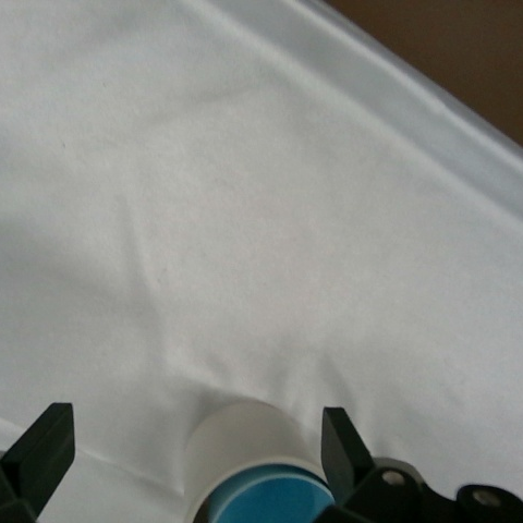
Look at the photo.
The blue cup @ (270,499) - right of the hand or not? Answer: yes
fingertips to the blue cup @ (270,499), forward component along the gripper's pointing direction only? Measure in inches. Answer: The blue cup @ (270,499) is 2 in ahead.
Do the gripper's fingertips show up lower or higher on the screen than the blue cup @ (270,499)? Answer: The gripper's fingertips are higher in the 2D image.
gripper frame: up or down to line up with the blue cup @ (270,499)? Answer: It's down.
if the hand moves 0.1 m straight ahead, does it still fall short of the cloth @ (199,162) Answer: yes
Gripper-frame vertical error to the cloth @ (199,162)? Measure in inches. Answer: It's 5 in up.
